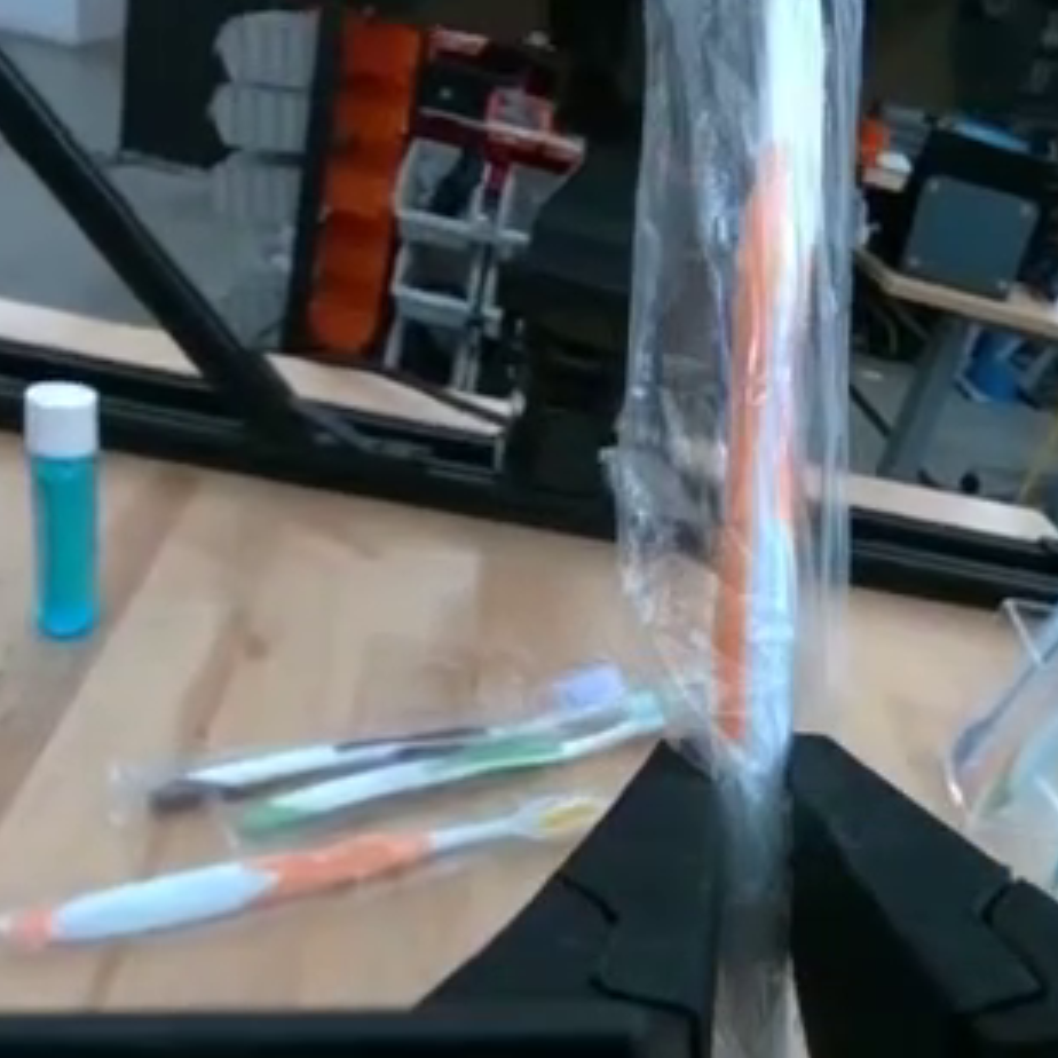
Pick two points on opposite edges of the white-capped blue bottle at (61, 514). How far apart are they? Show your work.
Real size ≈ 9.4 cm
Edges: (61, 383), (61, 637)
Apparent size = 637 − 383 = 254 px
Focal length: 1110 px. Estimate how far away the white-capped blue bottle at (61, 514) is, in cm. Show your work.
Depth = focal length × real size / apparent size = 1110 × 9.4 / 254 = 41.1 cm
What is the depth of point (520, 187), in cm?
205.6
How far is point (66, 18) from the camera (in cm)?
457.2
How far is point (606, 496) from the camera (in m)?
0.592
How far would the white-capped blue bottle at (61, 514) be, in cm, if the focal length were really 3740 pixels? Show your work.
Depth = focal length × real size / apparent size = 3740 × 9.4 / 254 = 138.4 cm
